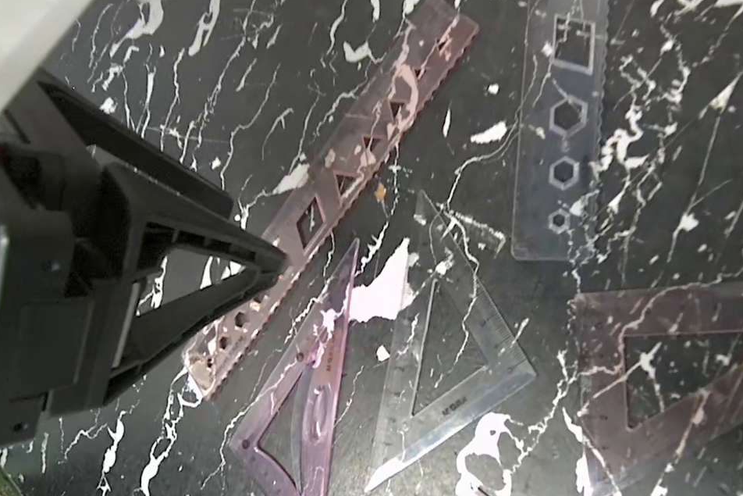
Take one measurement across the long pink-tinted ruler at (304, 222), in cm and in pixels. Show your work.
True size ~ 21.3 cm
Endpoints: (193, 383), (454, 9)
Apparent size = sqrt((454 - 193)**2 + (383 - 9)**2) = 456 px
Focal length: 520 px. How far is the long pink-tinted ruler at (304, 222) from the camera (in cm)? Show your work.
Depth = focal length * true size / apparent size = 520 * 21.3 / 456 = 24.3 cm
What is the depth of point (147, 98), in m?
0.314
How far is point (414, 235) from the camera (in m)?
0.226
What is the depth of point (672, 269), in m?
0.181
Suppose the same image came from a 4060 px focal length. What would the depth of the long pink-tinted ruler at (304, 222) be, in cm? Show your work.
Depth = focal length * true size / apparent size = 4060 * 21.3 / 456 = 189.6 cm
